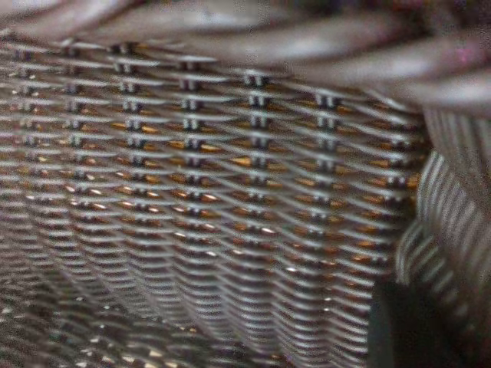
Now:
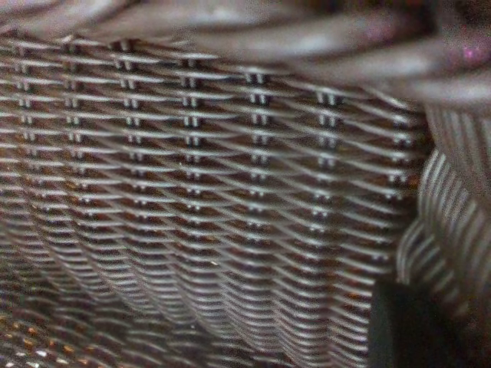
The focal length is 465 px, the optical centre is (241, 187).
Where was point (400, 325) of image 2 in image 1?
on the gripper
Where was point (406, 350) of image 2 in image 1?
on the gripper
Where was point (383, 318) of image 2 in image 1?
on the gripper
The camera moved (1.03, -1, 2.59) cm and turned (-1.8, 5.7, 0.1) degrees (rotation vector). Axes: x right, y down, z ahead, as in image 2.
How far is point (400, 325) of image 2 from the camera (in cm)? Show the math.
Match in image 1: it moves with the camera, so can't triangulate
Estimated depth: about 9.8 cm
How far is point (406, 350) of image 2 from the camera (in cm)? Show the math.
Match in image 1: it moves with the camera, so can't triangulate
Estimated depth: about 8.8 cm
